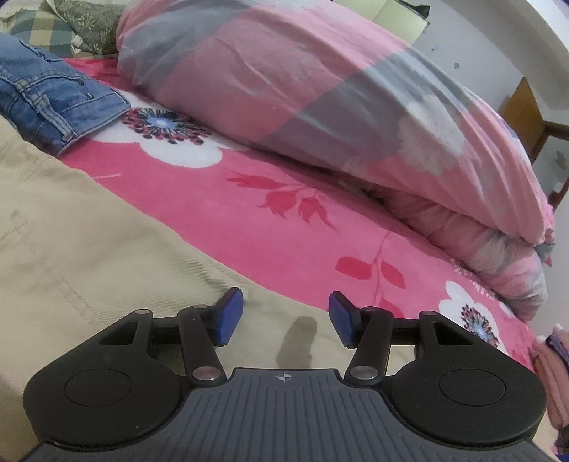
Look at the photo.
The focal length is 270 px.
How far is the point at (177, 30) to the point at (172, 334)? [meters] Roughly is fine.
0.41
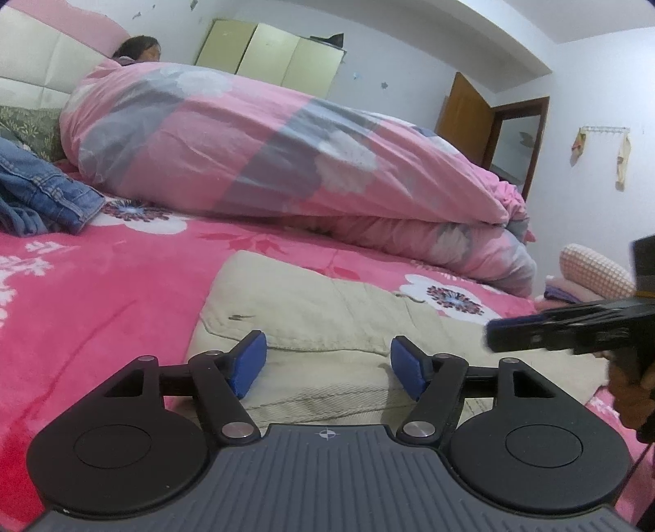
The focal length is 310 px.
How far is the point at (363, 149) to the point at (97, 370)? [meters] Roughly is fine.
0.56
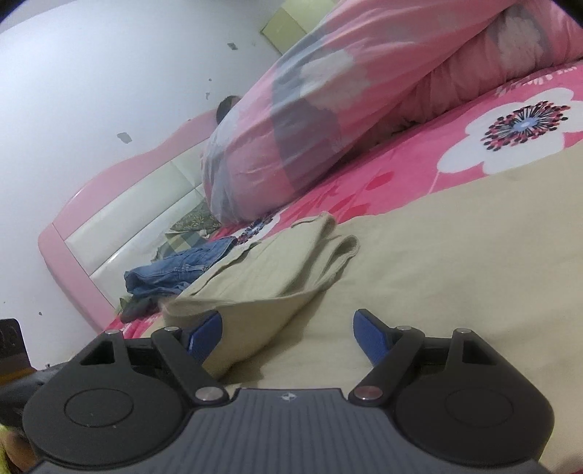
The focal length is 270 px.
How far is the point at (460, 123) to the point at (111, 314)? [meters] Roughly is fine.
1.21
